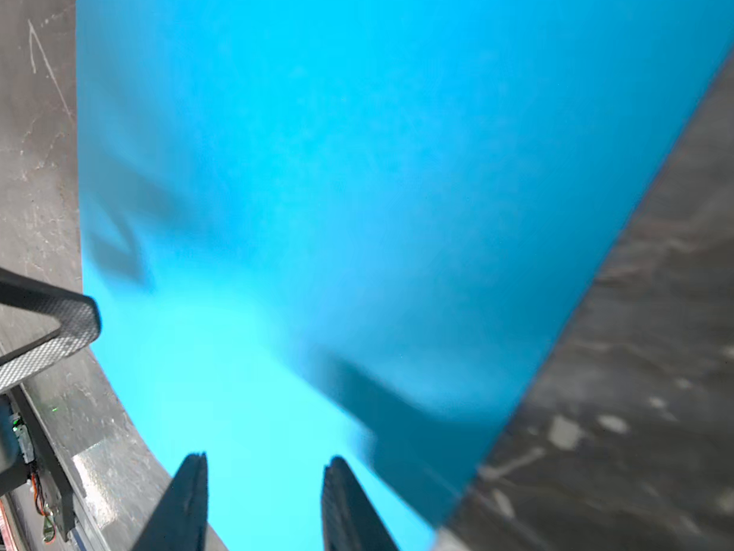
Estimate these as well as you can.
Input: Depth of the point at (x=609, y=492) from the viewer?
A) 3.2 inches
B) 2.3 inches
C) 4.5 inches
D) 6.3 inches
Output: A
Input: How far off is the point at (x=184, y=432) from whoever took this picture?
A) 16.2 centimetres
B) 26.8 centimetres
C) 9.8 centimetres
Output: A
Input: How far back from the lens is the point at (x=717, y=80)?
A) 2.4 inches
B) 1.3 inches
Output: A
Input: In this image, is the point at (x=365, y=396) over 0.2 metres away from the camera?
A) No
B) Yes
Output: A
